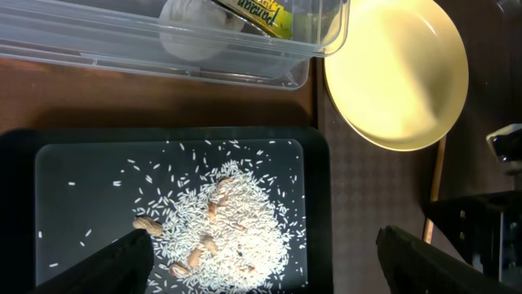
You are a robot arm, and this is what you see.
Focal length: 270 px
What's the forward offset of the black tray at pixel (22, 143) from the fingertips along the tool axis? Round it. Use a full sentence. Ignoring sideways offset, the black tray at pixel (22, 143) is ahead of the fingertips along the gripper's pointing direction by 12cm.
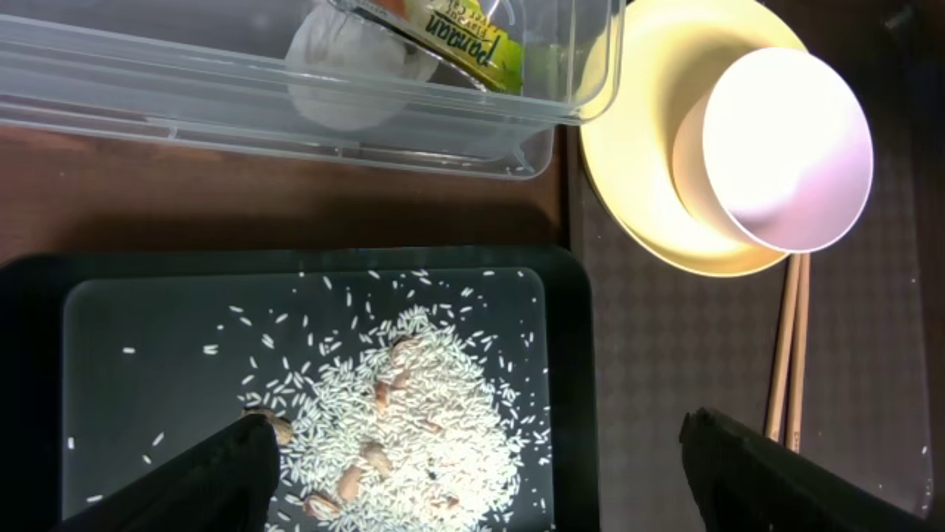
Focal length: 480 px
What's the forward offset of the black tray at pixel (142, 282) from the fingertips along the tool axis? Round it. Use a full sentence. Ignoring sideways offset, the black tray at pixel (142, 282) is ahead of the fingertips along the gripper's pointing direction by 14cm.
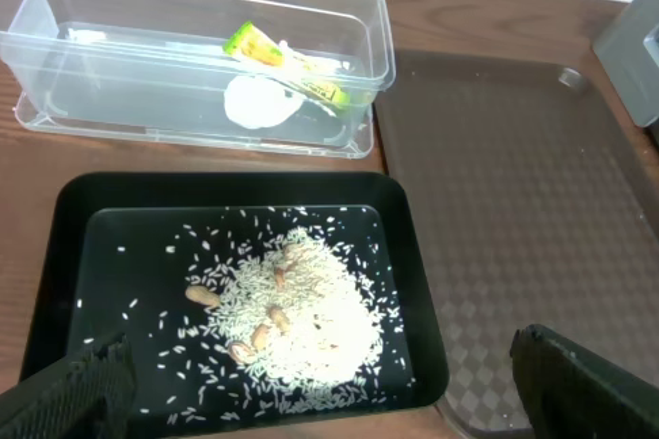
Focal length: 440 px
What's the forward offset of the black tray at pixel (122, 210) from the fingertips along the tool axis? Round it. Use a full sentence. Ignoring sideways offset, the black tray at pixel (122, 210) is ahead of the fingertips along the gripper's pointing direction by 25cm.
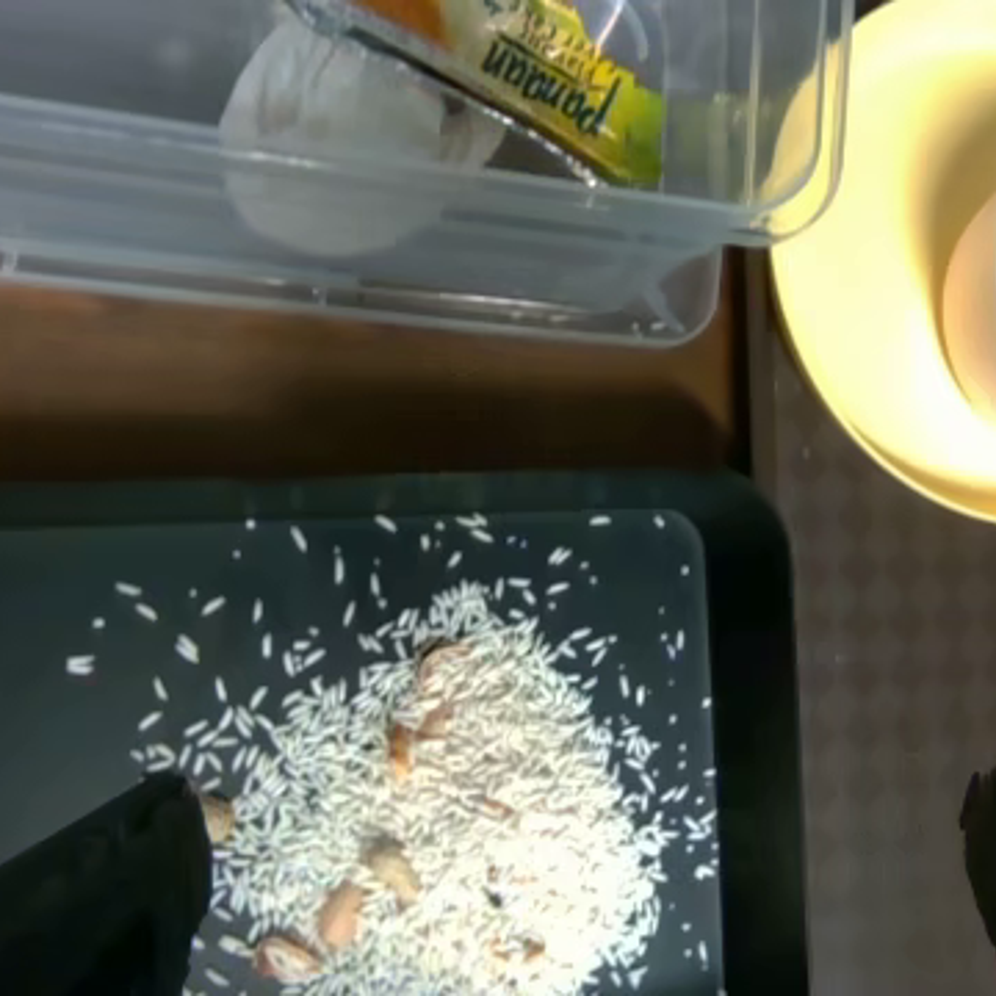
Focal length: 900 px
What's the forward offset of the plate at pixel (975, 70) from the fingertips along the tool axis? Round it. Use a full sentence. Ignoring sideways offset, the plate at pixel (975, 70) is ahead of the fingertips along the gripper's pointing direction by 28cm.
